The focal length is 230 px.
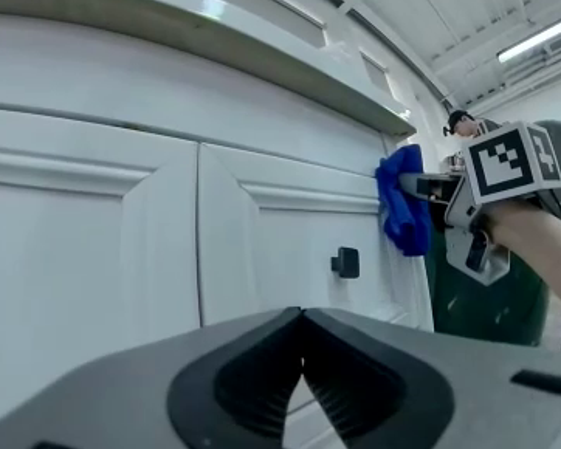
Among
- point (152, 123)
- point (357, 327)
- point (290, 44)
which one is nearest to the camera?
point (357, 327)

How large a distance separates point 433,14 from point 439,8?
4.05 inches

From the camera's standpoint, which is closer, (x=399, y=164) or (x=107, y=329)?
(x=107, y=329)

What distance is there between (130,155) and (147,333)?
4.61 inches

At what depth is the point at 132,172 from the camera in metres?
0.143

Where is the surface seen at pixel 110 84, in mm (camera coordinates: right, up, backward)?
(-132, 103, -140)

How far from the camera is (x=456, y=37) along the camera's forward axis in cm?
194.6

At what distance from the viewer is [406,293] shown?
297mm

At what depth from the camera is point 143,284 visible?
0.451 feet

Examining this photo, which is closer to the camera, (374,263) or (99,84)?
(99,84)

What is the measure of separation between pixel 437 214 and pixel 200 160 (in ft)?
0.921

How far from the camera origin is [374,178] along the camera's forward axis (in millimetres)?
305

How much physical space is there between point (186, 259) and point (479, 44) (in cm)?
388.7

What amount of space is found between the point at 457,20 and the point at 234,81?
3446 millimetres

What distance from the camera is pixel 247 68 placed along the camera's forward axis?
0.211m

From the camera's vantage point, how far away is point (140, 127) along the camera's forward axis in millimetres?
150

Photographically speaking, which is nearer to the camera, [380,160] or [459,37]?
[380,160]

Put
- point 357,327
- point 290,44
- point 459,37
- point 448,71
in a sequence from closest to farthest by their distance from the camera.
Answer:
1. point 357,327
2. point 290,44
3. point 459,37
4. point 448,71

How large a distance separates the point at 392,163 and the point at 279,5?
6.659 feet

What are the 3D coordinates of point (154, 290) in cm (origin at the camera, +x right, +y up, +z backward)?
(-8.0, -4.3, -14.0)

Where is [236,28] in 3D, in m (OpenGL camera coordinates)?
(-0.043, 0.174, -0.168)

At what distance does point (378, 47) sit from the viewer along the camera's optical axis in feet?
6.431

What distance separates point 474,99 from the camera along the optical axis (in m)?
3.035
